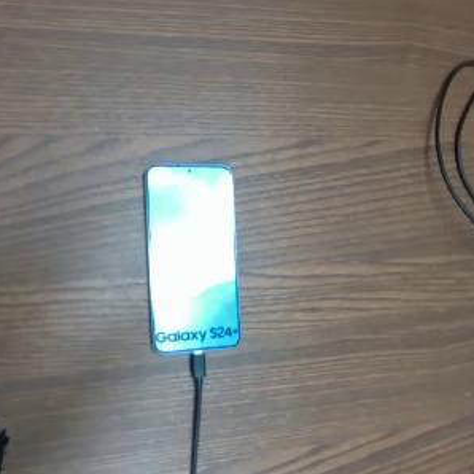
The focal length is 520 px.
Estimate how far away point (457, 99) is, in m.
0.550
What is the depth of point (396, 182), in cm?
51.9
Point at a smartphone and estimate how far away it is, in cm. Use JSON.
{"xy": [190, 190], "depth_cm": 44.6}
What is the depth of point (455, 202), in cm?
54.0
